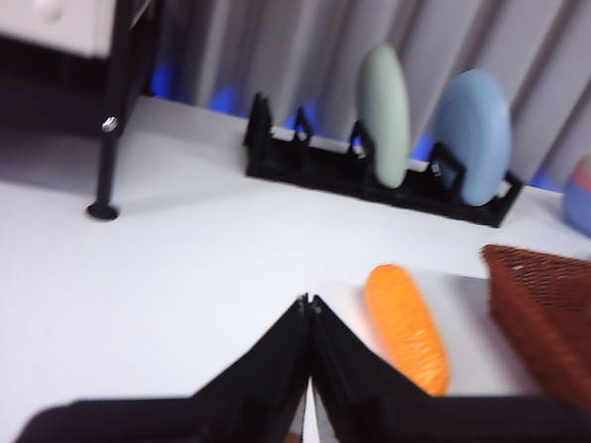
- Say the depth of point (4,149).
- Close to 48 centimetres.
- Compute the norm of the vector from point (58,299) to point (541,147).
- Looks like 93 centimetres.
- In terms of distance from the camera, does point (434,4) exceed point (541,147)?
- No
